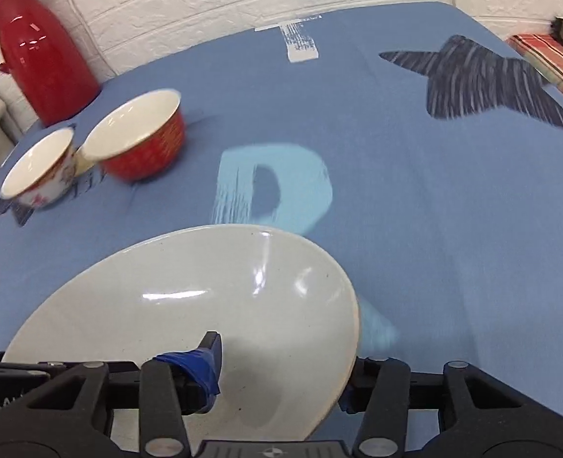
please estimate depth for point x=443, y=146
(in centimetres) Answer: About 27.0 centimetres.
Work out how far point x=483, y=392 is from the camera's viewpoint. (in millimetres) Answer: About 72 millimetres.
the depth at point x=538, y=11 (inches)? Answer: About 19.6 inches.
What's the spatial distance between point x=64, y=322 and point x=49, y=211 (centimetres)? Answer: About 27.7 centimetres.
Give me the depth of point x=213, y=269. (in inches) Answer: About 6.6 inches.
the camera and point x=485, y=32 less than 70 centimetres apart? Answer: Yes.
